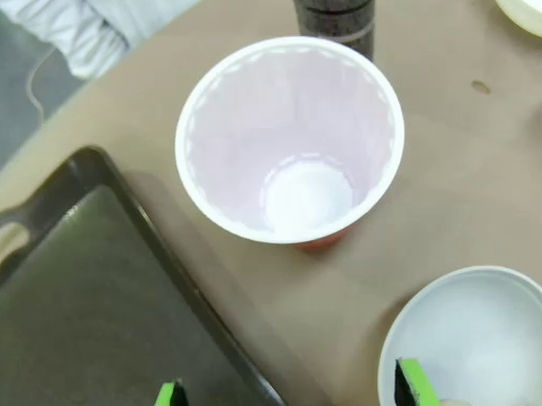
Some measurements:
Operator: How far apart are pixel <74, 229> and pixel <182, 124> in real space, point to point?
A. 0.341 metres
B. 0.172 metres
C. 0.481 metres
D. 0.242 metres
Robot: B
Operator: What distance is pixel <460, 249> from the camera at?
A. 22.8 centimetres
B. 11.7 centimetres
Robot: A
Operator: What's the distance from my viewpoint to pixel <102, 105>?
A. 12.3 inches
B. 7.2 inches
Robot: A
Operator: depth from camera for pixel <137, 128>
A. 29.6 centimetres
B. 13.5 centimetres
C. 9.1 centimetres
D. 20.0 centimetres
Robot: A
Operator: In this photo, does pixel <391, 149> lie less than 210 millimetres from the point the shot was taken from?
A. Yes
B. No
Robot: A
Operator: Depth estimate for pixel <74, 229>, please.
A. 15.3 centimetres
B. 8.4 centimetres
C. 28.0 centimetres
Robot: C
